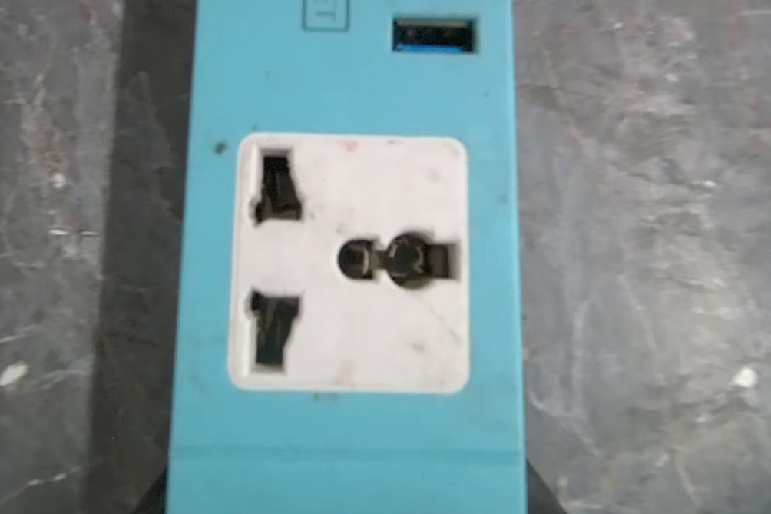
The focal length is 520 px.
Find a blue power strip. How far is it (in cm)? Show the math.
Position in the image: (352, 81)
Endpoints: (184, 208), (517, 208)
Size in the image = 517 - 184 = 333 px
Actual size ~ 4.5 cm
Distance from the camera = focal length * actual size / size in the image = 520 * 4.5 / 333 = 7.0 cm
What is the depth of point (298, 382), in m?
0.065
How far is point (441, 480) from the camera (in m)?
0.063
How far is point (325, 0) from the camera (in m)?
0.074
